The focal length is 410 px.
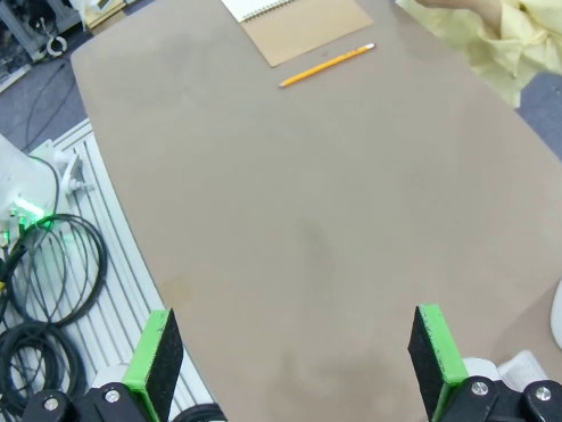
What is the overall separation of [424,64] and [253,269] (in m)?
0.430

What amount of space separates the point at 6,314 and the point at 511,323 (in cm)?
89.7

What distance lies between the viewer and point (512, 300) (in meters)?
0.467

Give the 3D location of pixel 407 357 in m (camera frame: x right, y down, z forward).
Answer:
(0.152, 0.179, 0.464)

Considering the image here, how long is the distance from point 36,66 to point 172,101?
206.1 cm

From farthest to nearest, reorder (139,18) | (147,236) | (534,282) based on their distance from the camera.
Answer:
(139,18) → (147,236) → (534,282)

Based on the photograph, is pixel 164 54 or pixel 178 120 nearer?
pixel 178 120

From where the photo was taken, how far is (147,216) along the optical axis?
1.934 feet

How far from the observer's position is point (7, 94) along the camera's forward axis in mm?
2072

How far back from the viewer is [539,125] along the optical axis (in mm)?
1546

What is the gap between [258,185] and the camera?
0.582 meters

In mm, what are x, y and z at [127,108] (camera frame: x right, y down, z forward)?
(-270, -178, 679)

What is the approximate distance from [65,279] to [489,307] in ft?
2.397

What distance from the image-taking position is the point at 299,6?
0.717 meters

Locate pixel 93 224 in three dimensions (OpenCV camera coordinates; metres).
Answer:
(-0.374, 0.029, 0.769)

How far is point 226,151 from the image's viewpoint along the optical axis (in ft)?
2.009

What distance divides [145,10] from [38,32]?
5.653 feet

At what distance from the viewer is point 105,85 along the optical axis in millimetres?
712

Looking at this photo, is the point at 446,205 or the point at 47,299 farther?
the point at 47,299

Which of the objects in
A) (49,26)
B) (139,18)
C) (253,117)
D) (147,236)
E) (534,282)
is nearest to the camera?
(534,282)

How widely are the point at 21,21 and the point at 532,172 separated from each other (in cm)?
249.6

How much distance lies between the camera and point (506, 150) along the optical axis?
54.8 cm

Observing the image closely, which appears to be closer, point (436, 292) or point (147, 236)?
point (436, 292)
